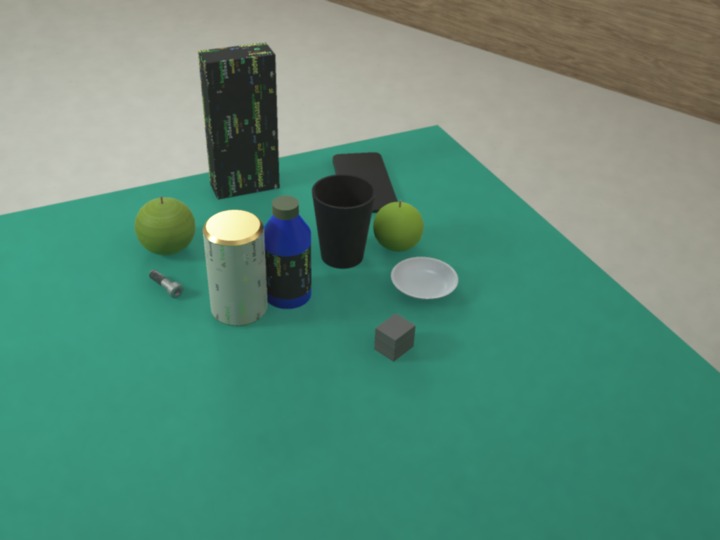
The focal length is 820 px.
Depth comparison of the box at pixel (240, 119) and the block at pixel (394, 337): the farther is the box.
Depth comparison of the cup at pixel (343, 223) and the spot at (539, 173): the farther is the spot at (539, 173).
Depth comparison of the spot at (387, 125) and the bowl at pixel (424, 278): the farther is the spot at (387, 125).
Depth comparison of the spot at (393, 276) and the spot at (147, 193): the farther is the spot at (147, 193).
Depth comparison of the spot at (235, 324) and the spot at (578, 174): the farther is the spot at (578, 174).
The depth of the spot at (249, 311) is 934 mm.
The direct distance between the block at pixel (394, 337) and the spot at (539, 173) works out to 2112 mm.
